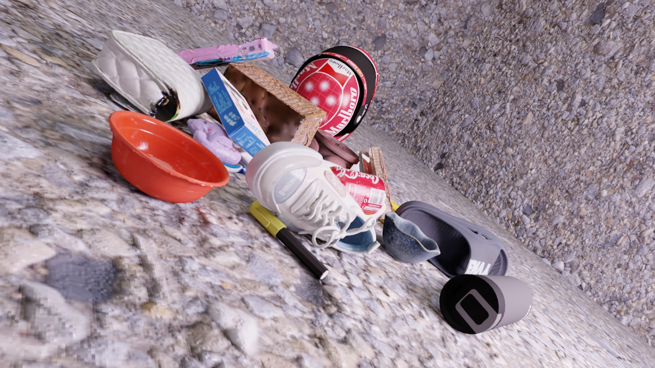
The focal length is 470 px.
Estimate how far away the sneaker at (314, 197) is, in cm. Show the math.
Edge pixels: (257, 152), (376, 248)
True size parallel to the image plane ≈ 18.8 cm
Size in the image = sqrt((376 - 257)^2 + (248 - 152)^2) = 153 px
Depth = focal length * true size / size in the image = 470 * 18.8 / 153 = 57.8 cm
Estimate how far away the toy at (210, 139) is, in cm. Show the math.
Edge pixels: (189, 118), (239, 161)
True size parallel to the image plane ≈ 9.5 cm
Size in the image = sqrt((239 - 189)^2 + (161 - 118)^2) = 66 px
Depth = focal length * true size / size in the image = 470 * 9.5 / 66 = 67.7 cm
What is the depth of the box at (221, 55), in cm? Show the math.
Edge pixels: (184, 60), (277, 47)
True size parallel to the image plane ≈ 18.7 cm
Size in the image = sqrt((277 - 184)^2 + (60 - 47)^2) = 94 px
Depth = focal length * true size / size in the image = 470 * 18.7 / 94 = 93.5 cm
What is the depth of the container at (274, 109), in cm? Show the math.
Edge pixels: (224, 74), (314, 135)
True size parallel to the image plane ≈ 20.7 cm
Size in the image = sqrt((314 - 224)^2 + (135 - 74)^2) = 109 px
Depth = focal length * true size / size in the image = 470 * 20.7 / 109 = 89.3 cm
